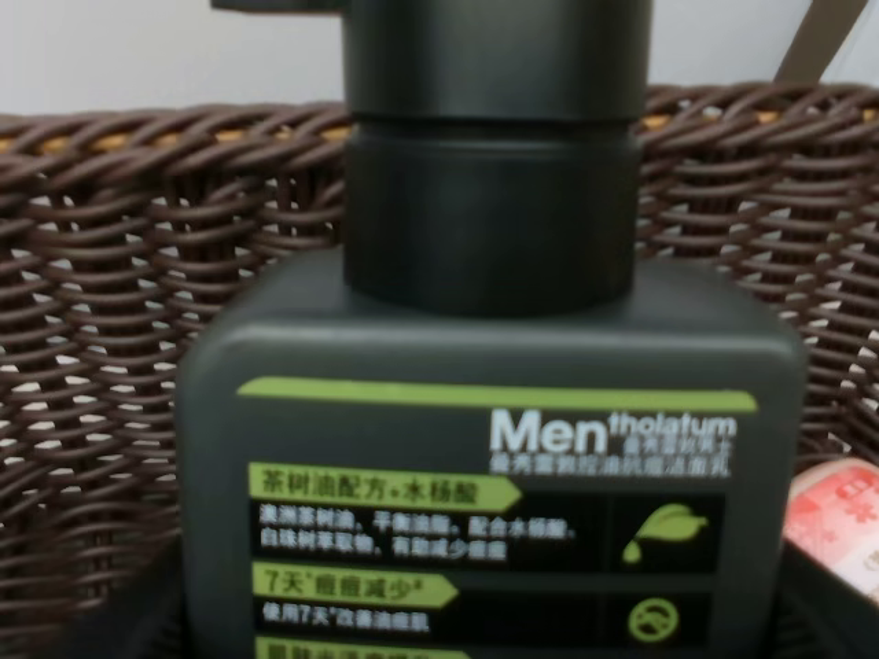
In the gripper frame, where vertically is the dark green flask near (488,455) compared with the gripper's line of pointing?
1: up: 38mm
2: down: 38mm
1
